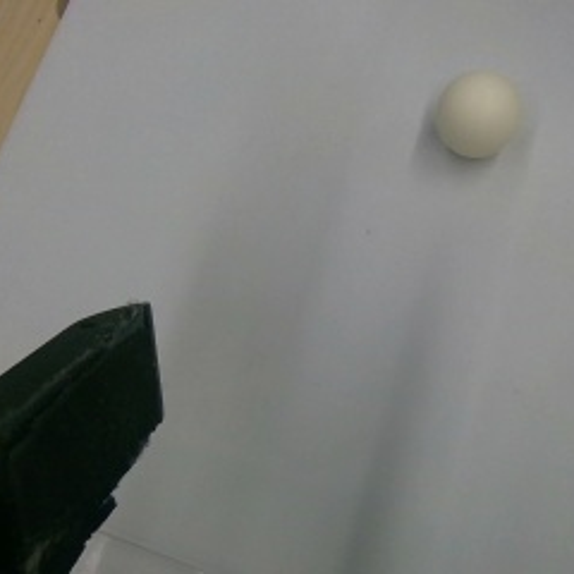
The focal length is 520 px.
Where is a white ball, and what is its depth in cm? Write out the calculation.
Pixel: (479, 101)
Edge pixels: (436, 114), (520, 114)
Size in the image = 520 - 436 = 84 px
Physical size: about 3.9 cm
Distance from the camera = focal length * physical size / size in the image = 520 * 3.9 / 84 = 24.1 cm
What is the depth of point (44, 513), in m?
0.061
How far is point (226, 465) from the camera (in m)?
0.254
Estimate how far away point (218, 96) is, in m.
0.318
